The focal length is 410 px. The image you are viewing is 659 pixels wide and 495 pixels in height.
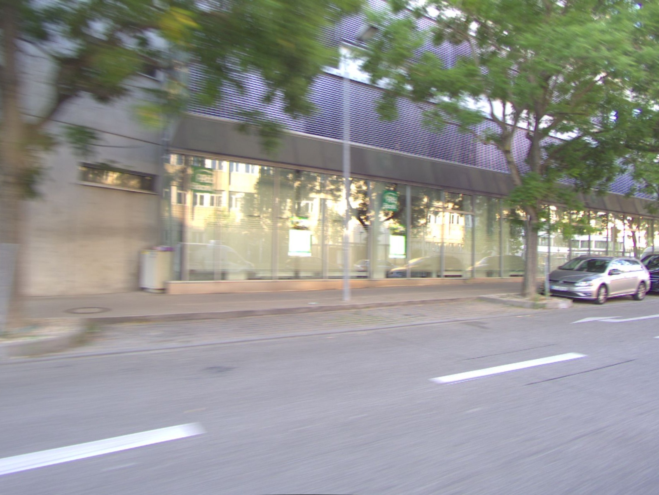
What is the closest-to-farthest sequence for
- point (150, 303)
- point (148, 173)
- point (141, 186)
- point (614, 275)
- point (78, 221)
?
point (150, 303)
point (78, 221)
point (148, 173)
point (141, 186)
point (614, 275)

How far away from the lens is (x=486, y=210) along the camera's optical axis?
18926 millimetres

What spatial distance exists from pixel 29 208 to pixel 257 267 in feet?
19.5

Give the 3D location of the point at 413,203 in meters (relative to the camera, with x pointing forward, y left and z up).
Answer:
(17.75, -3.61, 1.83)

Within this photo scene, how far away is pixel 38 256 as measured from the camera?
9.37 metres

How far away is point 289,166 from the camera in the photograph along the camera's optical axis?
13050 mm

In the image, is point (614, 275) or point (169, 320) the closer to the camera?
point (169, 320)

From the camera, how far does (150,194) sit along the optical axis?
11471 mm

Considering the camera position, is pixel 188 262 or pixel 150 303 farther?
pixel 188 262

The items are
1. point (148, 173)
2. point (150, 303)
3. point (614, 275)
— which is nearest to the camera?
point (150, 303)

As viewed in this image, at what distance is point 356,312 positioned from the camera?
991 centimetres

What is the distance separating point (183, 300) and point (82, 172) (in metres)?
6.21

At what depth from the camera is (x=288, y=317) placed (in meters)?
8.81

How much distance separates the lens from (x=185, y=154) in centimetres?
1123

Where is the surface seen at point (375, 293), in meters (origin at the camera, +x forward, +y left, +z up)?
(12.25, -1.37, -1.32)

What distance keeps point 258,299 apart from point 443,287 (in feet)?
23.0

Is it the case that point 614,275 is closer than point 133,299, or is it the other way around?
point 133,299

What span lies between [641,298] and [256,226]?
13.1 m

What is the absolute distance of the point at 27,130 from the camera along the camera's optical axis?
604 cm

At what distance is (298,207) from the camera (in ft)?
48.4

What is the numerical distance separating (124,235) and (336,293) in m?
6.15

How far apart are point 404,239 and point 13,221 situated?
14.6 m

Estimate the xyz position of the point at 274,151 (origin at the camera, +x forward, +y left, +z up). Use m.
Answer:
(6.85, 0.95, 1.56)
